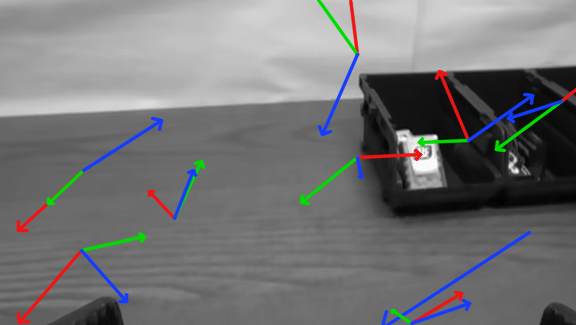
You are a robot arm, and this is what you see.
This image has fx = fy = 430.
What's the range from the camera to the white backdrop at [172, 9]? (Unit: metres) 0.551 meters
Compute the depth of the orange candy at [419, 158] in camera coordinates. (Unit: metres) 0.391 meters
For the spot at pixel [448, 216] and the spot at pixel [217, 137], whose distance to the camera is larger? the spot at pixel [217, 137]
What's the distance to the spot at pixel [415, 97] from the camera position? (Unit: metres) 0.483 meters
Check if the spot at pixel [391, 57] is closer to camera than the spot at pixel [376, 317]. nope
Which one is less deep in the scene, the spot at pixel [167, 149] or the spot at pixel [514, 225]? the spot at pixel [514, 225]
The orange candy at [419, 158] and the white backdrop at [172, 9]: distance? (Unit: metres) 0.362 meters
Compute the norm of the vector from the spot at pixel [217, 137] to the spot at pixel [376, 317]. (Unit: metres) 0.316 meters
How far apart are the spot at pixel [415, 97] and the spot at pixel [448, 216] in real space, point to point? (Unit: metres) 0.160 meters
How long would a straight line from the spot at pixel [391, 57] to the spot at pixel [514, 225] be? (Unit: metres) 0.308 meters
